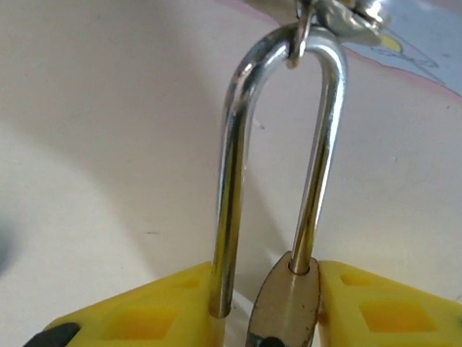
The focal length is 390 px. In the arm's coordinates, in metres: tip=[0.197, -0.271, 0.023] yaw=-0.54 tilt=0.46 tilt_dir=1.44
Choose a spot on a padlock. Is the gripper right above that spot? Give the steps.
Padlock: at (283, 320)
Where the gripper would land: (270, 281)
Gap right in the picture ~ 0.005 m
Gap up in the picture ~ -0.004 m
Picture right, in the arm's axes = (cos(yaw), sin(yaw)) = (cos(-0.54), sin(-0.54)) = (0.858, -0.514)
Picture up, in the arm's axes = (-sin(yaw), cos(yaw)) = (0.514, 0.858)
Move = gap right * picture right + gap up * picture up = 0.005 * (0.858, -0.514) + (-0.004) * (0.514, 0.858) = (0.002, -0.006) m
Goal = tip + move = (0.197, -0.271) + (0.002, -0.006) = (0.199, -0.277) m
Length of the move = sqrt(0.002**2 + (-0.006)**2) = 0.006 m
Lined up (within 0.02 m)? 0.006 < 0.02, so yes
